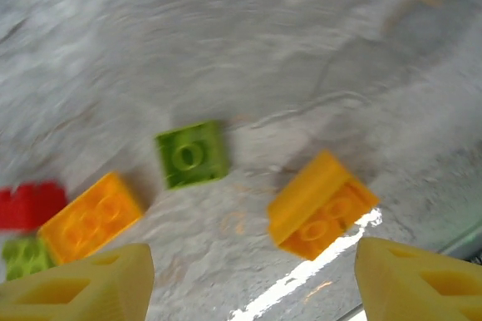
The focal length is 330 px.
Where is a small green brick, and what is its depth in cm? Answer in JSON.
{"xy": [192, 154], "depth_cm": 17.1}
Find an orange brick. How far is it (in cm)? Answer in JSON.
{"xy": [322, 204], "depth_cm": 14.8}
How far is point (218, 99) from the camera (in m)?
0.188
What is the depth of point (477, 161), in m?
0.162
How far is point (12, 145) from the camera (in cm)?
22.1
